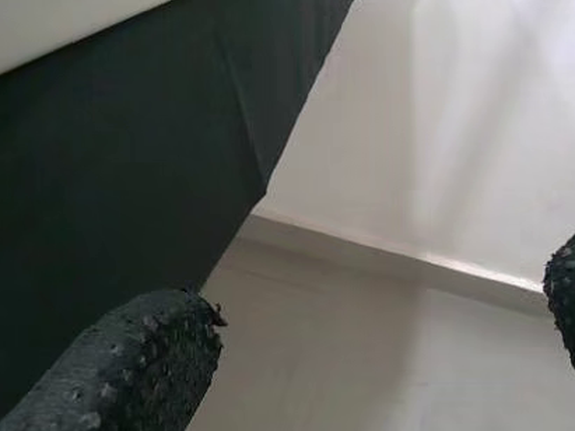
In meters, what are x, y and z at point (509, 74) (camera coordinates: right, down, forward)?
(0.286, -0.180, 0.718)

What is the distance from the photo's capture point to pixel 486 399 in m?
0.85

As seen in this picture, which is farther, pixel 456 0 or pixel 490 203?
pixel 490 203

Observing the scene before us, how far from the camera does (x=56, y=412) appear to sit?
64mm

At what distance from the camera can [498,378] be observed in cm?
87.3

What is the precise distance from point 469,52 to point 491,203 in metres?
0.25

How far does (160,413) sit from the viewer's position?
0.08 metres

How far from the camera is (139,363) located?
0.243 feet

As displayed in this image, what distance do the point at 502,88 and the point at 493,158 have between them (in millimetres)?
111

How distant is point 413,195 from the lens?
0.89 metres

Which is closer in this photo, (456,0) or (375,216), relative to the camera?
(456,0)

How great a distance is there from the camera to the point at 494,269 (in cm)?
94.4

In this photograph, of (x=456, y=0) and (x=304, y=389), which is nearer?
(x=456, y=0)

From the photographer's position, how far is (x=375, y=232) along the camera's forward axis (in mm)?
968

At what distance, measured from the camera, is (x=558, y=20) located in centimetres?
65.6

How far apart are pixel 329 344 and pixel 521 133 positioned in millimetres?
426

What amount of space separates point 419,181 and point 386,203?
0.07m

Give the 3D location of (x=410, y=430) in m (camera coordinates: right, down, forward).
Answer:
(0.184, 0.321, 0.818)

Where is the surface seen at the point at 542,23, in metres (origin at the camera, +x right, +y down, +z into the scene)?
(0.303, -0.229, 0.664)
